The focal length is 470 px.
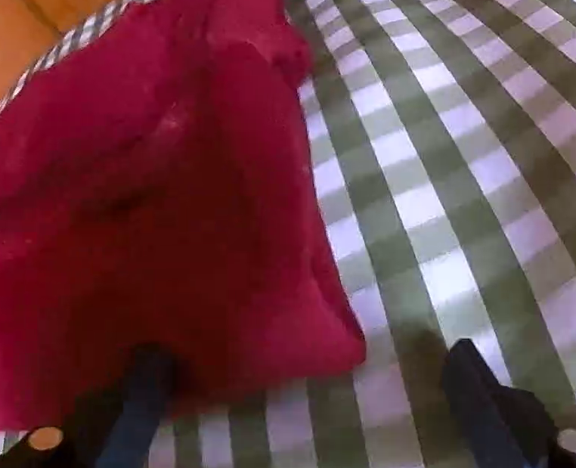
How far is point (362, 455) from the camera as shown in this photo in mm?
119

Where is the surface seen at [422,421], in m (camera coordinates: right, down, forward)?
(0.036, 0.051, 0.115)

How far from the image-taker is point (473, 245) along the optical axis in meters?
0.134

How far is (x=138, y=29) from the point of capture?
11.32 inches

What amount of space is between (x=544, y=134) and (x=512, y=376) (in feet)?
0.263

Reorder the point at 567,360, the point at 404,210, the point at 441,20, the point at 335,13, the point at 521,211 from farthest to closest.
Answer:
the point at 335,13 → the point at 441,20 → the point at 404,210 → the point at 521,211 → the point at 567,360

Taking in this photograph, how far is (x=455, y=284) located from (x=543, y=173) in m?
0.046

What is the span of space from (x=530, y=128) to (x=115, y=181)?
190 millimetres

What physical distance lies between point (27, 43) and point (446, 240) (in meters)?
0.587

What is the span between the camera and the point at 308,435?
5.11 inches

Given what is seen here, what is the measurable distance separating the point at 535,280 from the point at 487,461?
0.056 metres

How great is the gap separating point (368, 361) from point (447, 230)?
0.048 metres

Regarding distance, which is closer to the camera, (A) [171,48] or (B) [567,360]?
(B) [567,360]

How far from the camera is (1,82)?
0.534 m

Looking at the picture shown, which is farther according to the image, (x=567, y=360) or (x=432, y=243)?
(x=432, y=243)

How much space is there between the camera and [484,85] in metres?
0.164

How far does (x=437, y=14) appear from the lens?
20.5 cm

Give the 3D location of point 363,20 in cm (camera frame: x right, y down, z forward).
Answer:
(4.0, -11.4, 22.7)

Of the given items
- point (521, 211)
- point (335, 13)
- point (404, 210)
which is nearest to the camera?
point (521, 211)

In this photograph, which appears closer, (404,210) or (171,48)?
(404,210)

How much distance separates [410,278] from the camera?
140 mm

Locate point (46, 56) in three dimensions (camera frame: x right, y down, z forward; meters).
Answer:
(-0.295, -0.214, 0.481)

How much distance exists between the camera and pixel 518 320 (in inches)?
4.48
